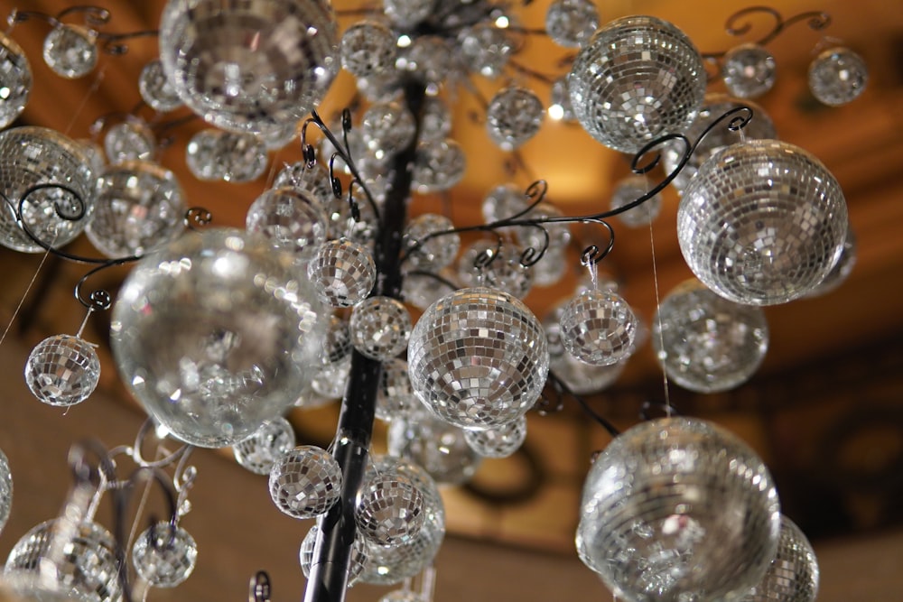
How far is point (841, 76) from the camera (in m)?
2.301
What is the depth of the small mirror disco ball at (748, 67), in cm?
220.5
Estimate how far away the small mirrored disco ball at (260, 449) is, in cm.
191.4
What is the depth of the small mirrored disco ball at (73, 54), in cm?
214.8
